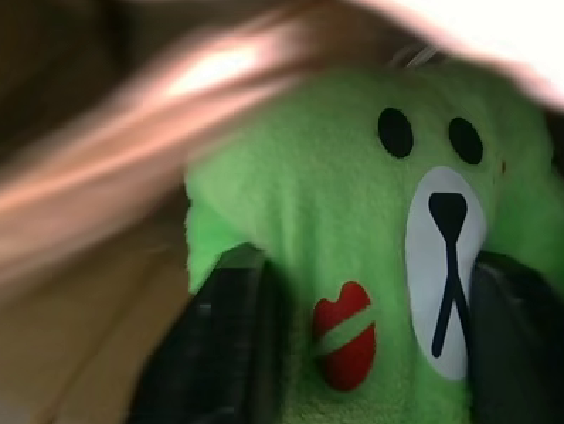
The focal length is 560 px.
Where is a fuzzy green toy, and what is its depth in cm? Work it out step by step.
Pixel: (373, 182)
Opposite edges: (308, 84), (467, 407)
Apparent size = √((467 − 308)² + (407 − 84)²) = 360 px
Actual size ≈ 6.0 cm
Distance = focal length × actual size ÷ apparent size = 560 × 6.0 ÷ 360 = 9.3 cm
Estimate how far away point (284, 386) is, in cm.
9.0
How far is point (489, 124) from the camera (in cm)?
10.5
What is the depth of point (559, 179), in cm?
11.6
